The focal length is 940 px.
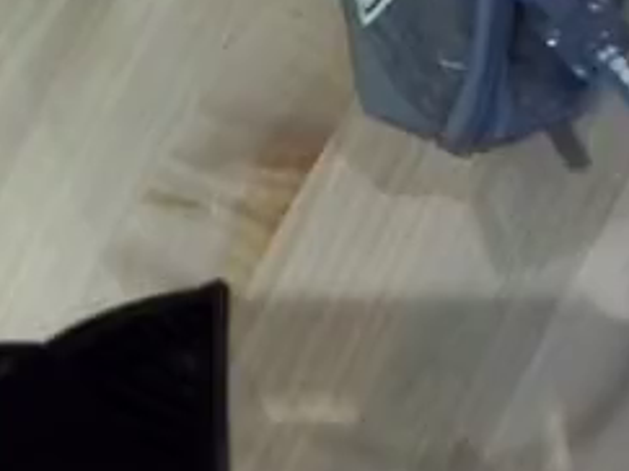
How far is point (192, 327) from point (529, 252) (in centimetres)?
16.6

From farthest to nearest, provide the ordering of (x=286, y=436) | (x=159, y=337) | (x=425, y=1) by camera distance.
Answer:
(x=286, y=436), (x=425, y=1), (x=159, y=337)

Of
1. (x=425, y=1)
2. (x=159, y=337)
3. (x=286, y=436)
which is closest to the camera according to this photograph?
(x=159, y=337)

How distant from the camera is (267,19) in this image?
0.326 m

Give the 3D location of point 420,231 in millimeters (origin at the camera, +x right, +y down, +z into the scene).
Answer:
(34, -1, 314)

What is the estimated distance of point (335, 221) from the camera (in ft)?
1.033

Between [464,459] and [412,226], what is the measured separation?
2.99 inches

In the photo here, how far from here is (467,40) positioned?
0.259 meters

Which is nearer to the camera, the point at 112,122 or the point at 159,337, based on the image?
the point at 159,337

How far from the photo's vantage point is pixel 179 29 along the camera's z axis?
326mm

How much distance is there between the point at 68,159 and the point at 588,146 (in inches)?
6.86

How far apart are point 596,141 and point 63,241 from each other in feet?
0.592

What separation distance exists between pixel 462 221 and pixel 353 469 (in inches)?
3.46

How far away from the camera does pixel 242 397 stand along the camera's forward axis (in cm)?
30.6

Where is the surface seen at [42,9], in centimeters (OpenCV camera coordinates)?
(-9.6, -8.0, 32.7)

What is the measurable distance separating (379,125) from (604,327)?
97 millimetres

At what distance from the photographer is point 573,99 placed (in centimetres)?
29.1

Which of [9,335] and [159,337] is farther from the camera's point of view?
[9,335]

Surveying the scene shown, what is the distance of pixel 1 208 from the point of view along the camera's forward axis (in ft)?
1.038

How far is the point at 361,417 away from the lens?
1.001 ft

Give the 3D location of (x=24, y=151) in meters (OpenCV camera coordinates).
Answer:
(-0.101, -0.029, 0.320)

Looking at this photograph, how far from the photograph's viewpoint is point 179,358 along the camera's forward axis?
0.168 meters
